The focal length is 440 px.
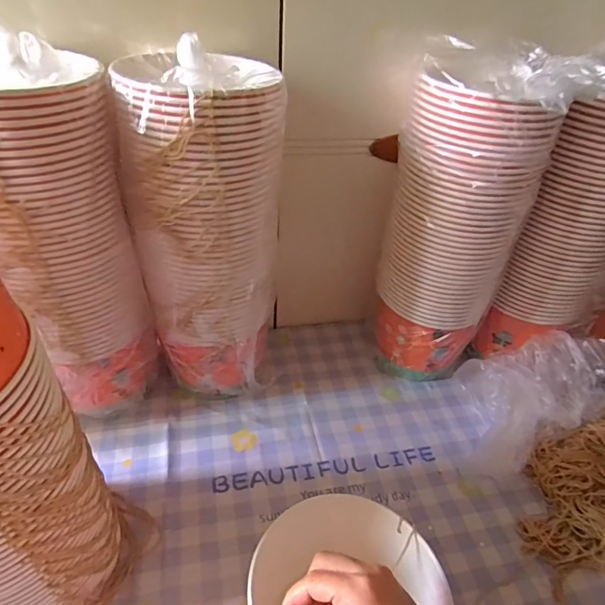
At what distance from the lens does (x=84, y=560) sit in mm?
408

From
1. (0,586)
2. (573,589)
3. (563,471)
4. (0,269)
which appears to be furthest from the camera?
(563,471)

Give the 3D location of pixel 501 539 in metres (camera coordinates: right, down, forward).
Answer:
(0.240, 0.287, 0.526)

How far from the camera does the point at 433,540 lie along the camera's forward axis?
1.718 feet

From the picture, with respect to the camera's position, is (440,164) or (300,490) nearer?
(440,164)

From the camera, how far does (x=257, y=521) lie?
1.718ft

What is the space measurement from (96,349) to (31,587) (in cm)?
24.6

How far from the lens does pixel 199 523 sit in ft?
1.710

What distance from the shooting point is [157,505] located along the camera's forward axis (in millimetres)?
533

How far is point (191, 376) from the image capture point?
0.611 meters

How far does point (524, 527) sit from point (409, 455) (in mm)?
159

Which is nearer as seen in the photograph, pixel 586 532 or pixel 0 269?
pixel 0 269

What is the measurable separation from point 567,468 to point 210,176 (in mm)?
561

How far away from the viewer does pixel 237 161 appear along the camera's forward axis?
43.4 cm

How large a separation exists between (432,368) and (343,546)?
0.380 meters

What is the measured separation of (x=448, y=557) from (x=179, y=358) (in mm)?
408

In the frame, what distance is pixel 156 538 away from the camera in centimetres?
50.4

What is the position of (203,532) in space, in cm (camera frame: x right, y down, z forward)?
(-11.7, 27.1, 51.3)

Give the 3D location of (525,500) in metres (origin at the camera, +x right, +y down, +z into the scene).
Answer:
(0.296, 0.263, 0.580)

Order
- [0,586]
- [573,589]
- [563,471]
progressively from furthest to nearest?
[563,471], [573,589], [0,586]

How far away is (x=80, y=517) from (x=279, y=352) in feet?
1.345

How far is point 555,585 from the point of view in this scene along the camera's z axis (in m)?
0.493

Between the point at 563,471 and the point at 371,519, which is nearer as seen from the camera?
the point at 371,519
